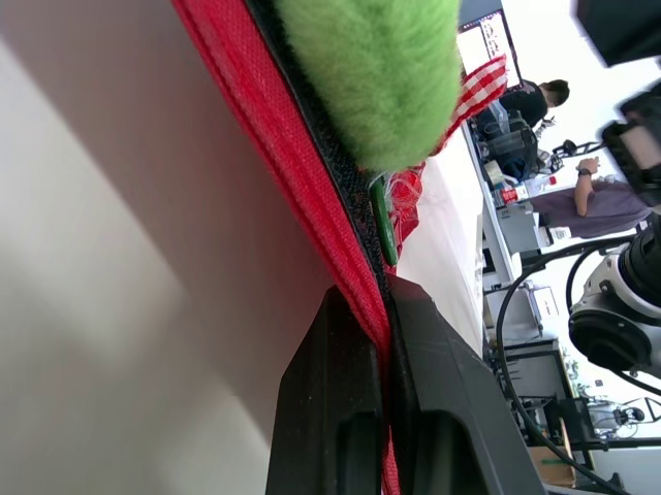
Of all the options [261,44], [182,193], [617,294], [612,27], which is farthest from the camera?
[617,294]

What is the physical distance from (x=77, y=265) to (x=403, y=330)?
0.055 meters

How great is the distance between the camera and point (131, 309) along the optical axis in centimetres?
7.1

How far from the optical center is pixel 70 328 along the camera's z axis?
0.062 m

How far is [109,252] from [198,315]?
21 mm

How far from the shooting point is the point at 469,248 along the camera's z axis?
1.332ft

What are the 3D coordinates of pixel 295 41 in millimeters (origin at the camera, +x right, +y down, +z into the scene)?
(-6, -32, 62)

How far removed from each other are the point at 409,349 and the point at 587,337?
12.14 inches

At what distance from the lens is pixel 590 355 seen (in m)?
0.313

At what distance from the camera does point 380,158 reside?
0.076 m

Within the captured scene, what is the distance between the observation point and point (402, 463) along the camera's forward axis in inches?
2.52

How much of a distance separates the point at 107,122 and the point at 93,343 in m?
0.041

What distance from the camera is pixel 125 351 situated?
6.9 cm

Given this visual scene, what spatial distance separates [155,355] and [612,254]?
0.316 m

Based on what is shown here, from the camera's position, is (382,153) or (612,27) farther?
(612,27)

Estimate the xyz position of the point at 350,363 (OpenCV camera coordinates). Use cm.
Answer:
(0.3, 1.7, 6.2)

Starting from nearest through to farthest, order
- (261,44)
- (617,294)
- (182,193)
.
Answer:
(261,44), (182,193), (617,294)

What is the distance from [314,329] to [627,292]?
289 millimetres

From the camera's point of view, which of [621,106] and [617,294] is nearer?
[621,106]

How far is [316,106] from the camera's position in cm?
6.6

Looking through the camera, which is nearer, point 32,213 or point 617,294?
point 32,213

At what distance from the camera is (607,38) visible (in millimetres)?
156

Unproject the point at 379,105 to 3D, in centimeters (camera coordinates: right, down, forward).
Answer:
(0.8, -2.4, 6.7)
